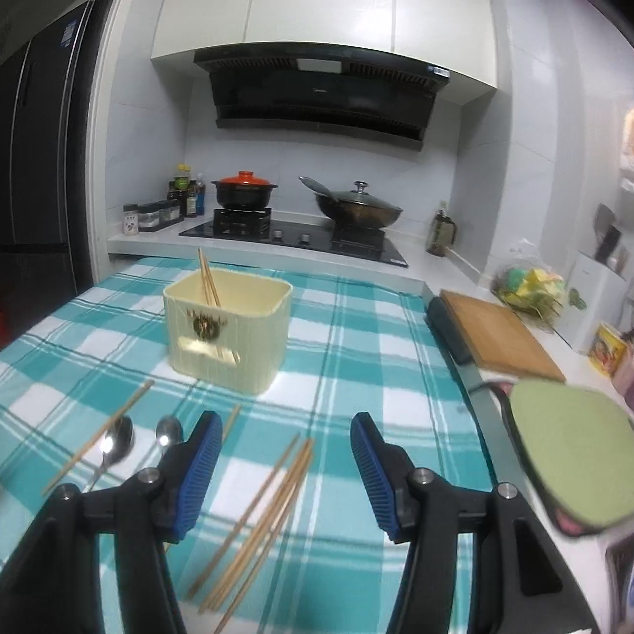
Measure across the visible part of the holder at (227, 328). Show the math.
True span ≈ 17.8 cm
Opposite edges: (202, 380), (242, 272)
Span in the image = √((242 − 202)² + (380 − 272)²) = 115 px
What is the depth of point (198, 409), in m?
0.37
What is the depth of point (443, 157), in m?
1.01
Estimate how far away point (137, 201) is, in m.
0.97
